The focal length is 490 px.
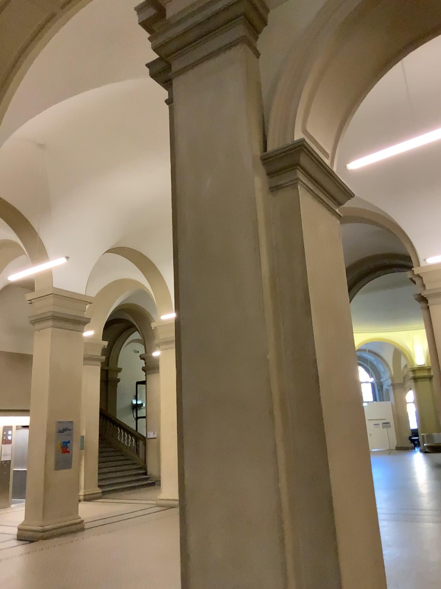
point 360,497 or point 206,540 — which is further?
point 360,497

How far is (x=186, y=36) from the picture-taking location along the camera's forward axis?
123 inches

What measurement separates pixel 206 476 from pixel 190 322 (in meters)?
0.80

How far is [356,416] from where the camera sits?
265 cm

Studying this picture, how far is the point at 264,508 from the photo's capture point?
2236 millimetres

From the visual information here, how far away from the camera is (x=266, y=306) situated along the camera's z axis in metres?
2.46

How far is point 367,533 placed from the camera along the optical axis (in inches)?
101

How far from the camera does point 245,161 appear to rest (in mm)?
2742

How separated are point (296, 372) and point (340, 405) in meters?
0.30

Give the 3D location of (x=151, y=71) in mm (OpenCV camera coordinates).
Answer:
(-478, -1522, 3430)

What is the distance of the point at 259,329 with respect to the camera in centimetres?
244

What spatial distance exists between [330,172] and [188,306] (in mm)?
1307

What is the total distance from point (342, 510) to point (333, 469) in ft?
0.62

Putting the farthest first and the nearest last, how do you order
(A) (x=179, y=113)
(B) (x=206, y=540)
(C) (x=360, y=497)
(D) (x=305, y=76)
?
(A) (x=179, y=113), (D) (x=305, y=76), (C) (x=360, y=497), (B) (x=206, y=540)

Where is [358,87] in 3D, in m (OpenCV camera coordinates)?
(0.91, -1.32, 3.21)

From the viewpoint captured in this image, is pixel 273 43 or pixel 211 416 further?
pixel 273 43

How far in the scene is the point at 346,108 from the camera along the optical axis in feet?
10.7

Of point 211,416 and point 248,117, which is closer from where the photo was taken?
point 211,416

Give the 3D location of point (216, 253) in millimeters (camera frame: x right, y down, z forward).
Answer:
(-20, -193, 2693)

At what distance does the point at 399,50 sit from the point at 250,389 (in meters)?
2.38

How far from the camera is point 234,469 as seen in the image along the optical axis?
92.7 inches

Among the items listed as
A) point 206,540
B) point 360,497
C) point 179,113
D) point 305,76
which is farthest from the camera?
point 179,113

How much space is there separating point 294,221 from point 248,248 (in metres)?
0.31
